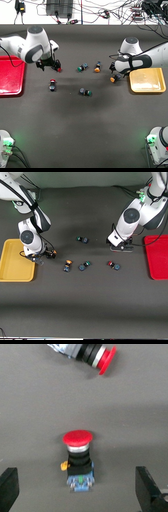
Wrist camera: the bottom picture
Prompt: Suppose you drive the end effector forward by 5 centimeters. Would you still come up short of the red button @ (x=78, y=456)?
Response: yes

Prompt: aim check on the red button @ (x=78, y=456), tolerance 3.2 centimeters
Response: yes

